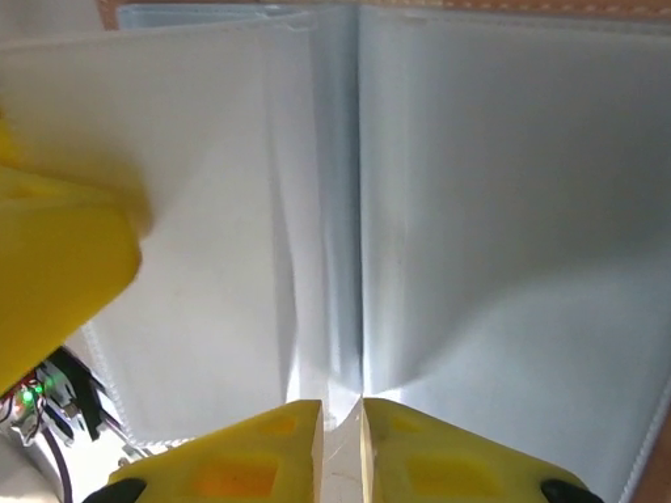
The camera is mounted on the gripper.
[request] If I'm looking through this camera, how far away is the point at (96, 104)?
[reply] 3.3 inches.
[request] Camera-wise, the point at (666, 254) or the point at (232, 16), which is closer?
[reply] The point at (666, 254).
[request] I need to know if the point at (349, 100) is closer than 5 inches to the camera. (yes/no)
[reply] Yes.
[request] What distance separates the point at (666, 366) from the camera?
[reply] 3.2 inches.
